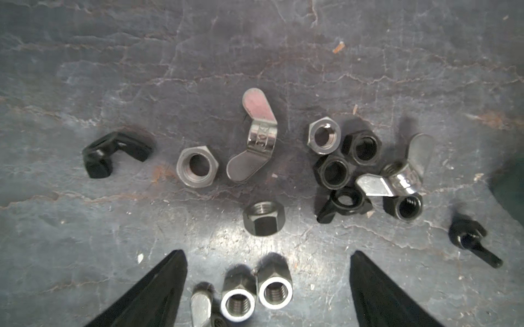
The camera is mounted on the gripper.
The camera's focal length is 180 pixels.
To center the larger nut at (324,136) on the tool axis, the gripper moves 4 centimetres to the right and 4 centimetres up.
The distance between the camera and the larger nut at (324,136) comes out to 12 centimetres.
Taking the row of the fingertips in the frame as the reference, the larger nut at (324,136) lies above it.
